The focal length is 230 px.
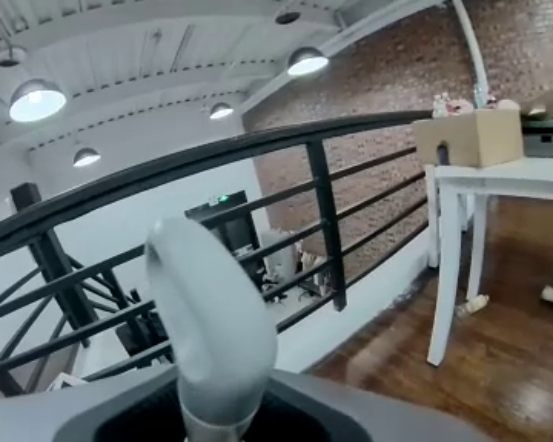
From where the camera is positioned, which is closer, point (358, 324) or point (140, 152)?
point (358, 324)

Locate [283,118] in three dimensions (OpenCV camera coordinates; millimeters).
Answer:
(217, -2368, 5341)

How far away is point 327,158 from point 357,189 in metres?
0.858

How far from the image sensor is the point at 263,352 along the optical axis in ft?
0.197

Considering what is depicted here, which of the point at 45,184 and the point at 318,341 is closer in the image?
the point at 318,341

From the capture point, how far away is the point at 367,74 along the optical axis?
3.460m

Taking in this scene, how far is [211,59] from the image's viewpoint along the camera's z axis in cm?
380.0

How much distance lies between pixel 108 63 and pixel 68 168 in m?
2.897

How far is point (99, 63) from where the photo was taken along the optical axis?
2.367 meters

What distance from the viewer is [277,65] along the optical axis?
4.822 metres

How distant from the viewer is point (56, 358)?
0.814 meters

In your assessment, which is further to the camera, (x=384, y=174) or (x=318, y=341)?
(x=384, y=174)

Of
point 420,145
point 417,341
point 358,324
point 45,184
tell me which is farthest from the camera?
point 45,184

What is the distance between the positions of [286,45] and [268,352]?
540.0 cm

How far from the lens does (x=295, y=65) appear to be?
2.673m

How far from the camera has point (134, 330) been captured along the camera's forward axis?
8.916 ft

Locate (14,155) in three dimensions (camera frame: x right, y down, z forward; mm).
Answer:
(-4808, -1482, 2642)

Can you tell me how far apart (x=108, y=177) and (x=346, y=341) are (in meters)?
1.208

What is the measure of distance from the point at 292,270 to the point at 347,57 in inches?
212.05

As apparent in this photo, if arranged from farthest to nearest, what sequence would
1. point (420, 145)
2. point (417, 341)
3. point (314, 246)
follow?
point (314, 246) → point (417, 341) → point (420, 145)

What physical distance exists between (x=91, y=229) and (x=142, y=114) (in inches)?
120.64

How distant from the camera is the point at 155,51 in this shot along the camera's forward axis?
9.235 feet

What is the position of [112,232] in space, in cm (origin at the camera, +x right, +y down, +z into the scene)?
(-376.9, 19.3, 453.3)
